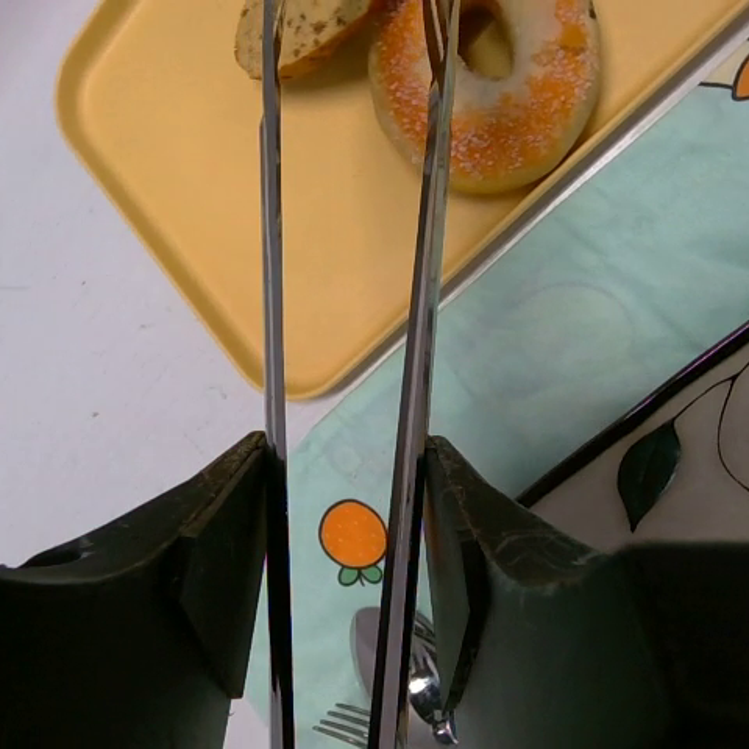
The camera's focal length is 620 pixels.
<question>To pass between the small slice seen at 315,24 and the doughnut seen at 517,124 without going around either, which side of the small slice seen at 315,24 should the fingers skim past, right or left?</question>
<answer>Right</answer>
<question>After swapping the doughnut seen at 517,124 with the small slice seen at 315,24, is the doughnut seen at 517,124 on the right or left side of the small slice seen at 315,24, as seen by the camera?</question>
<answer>Left</answer>
